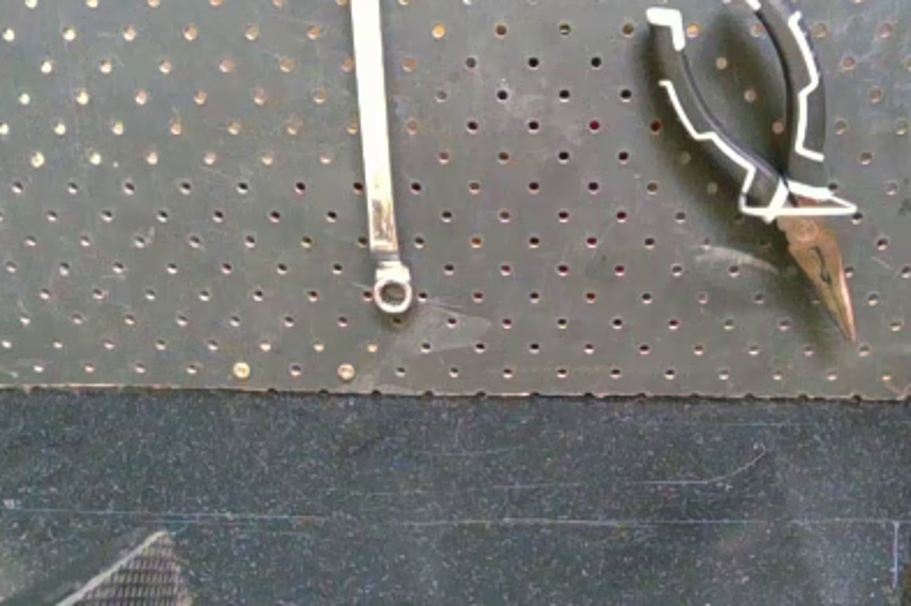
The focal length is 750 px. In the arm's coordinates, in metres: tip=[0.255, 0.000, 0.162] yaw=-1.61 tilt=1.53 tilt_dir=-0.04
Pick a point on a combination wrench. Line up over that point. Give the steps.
Combination wrench: pixel (368, 95)
Spot straight below the gripper: below the picture
Gap right in the picture ≈ -0.082 m
Gap up in the picture ≈ 0.243 m
Picture right, in the arm's axes = (cos(yaw), sin(yaw)) = (cos(-1.61), sin(-1.61)) = (-0.039, -0.999)
Picture up, in the arm's axes = (-sin(yaw), cos(yaw)) = (0.999, -0.039)
Move = gap right × picture right + gap up × picture up = -0.082 × (-0.039, -0.999) + 0.243 × (0.999, -0.039) = (0.246, 0.072) m
Target = tip + move = (0.255, 0.000) + (0.246, 0.072) = (0.501, 0.072) m
Distance to move = √(0.246² + 0.072²) = 0.256 m
Lined up before moving (within 0.02 m)? 0.256 ≥ 0.02, so no
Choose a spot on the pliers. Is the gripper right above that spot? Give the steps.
Pliers: pixel (805, 109)
Spot straight below the gripper: below the picture
Gap right in the picture ≈ 0.093 m
Gap up in the picture ≈ 0.226 m
Picture right, in the arm's axes = (cos(yaw), sin(yaw)) = (cos(-1.61), sin(-1.61)) = (-0.039, -0.999)
Picture up, in the arm's axes = (-sin(yaw), cos(yaw)) = (0.999, -0.039)
Move = gap right × picture right + gap up × picture up = 0.093 × (-0.039, -0.999) + 0.226 × (0.999, -0.039) = (0.222, -0.102) m
Target = tip + move = (0.255, 0.000) + (0.222, -0.102) = (0.477, -0.102) m
Distance to move = √(0.222² + (-0.102)²) = 0.244 m
Lined up (within 0.02 m)? 0.244 ≥ 0.02, so no
